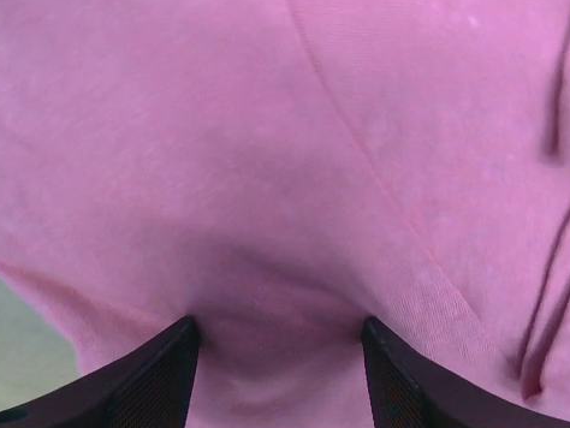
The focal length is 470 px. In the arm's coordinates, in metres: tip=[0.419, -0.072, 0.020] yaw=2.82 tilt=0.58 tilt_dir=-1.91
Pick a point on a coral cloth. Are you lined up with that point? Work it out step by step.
Coral cloth: pixel (283, 159)
Going straight down, the gripper lands at: (277, 328)
Offset right in the picture ~ 0.003 m
Offset up in the picture ~ 0.052 m
Picture right, in the arm's axes = (cos(yaw), sin(yaw)) = (cos(2.82), sin(2.82)) = (-0.949, 0.316)
Picture up, in the arm's axes = (-sin(yaw), cos(yaw)) = (-0.316, -0.949)
Move = offset right * picture right + offset up * picture up = 0.003 * (-0.949, 0.316) + 0.052 * (-0.316, -0.949) = (-0.019, -0.048) m
Target = tip + move = (0.419, -0.072) + (-0.019, -0.048) = (0.400, -0.120) m
Distance to move = sqrt((-0.019)**2 + (-0.048)**2) = 0.052 m
Lined up (within 0.02 m)? 0.052 >= 0.02, so no
